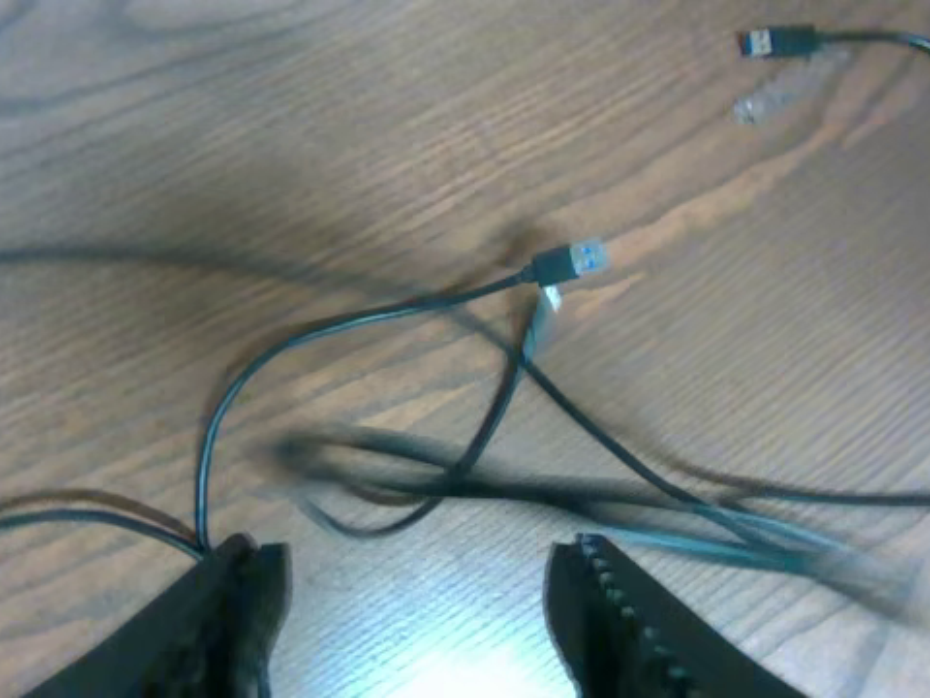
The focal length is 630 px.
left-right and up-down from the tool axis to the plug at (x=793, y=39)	right 20.7 centimeters, up 7.4 centimeters
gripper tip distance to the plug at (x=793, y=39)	38.3 centimeters
